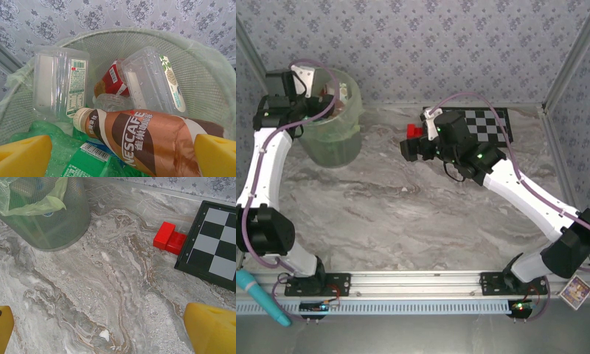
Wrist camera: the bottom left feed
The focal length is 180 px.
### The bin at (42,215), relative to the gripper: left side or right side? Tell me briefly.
Should be left.

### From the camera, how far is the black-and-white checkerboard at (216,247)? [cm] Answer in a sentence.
I'd estimate 35.2 centimeters.

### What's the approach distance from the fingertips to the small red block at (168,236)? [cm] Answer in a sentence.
That'd be 30.2 centimeters.

